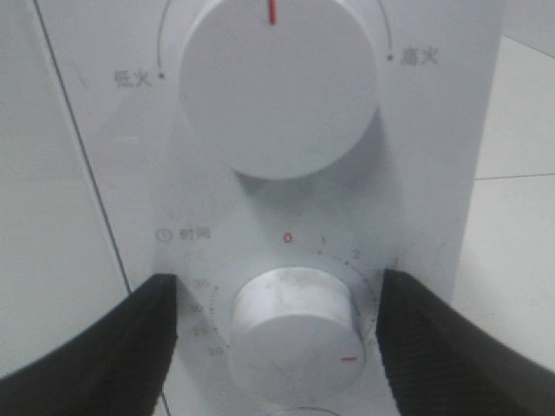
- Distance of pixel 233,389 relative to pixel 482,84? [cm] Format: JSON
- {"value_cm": 11.9}
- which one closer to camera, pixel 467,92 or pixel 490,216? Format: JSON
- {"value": "pixel 467,92"}
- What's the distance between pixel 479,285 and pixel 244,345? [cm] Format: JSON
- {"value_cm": 22.9}
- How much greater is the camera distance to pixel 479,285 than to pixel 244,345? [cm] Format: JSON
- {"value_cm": 17.8}
